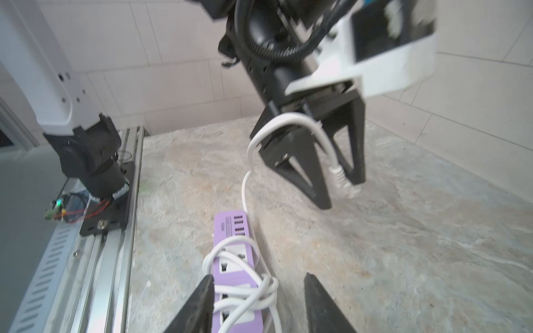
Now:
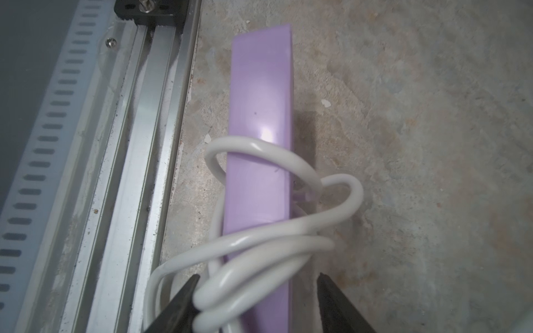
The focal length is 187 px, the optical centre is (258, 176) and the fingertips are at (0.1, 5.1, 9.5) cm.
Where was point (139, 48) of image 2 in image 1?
[96, 249]
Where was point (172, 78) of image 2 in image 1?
[121, 257]
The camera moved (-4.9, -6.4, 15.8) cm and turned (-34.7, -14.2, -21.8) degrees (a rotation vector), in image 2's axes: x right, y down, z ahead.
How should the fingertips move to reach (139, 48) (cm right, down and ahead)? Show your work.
Same point in image 1: (96, 249)
Lens distortion: small, but non-square pixels can throw off triangulation
Depth by eye: about 19.4 cm
Right of the camera: about -12.4 cm
Down from the camera: about -12.4 cm
From the fingertips = (right, down, depth) - fingertips = (-12.4, -12.4, 19.4) - (0.1, 5.1, 9.5) = (-12.5, -17.5, 9.9) cm
Would the fingertips close on that exact spot? no
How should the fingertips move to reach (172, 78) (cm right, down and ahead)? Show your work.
Same point in image 1: (121, 257)
Lens distortion: small, but non-square pixels can throw off triangulation
Depth by eye: about 18.5 cm
Right of the camera: about -8.6 cm
Down from the camera: about -9.1 cm
From the fingertips = (right, down, depth) - fingertips = (-8.6, -9.1, 18.5) - (0.1, 5.1, 9.5) = (-8.7, -14.2, 9.0) cm
Would the fingertips close on that exact spot? no
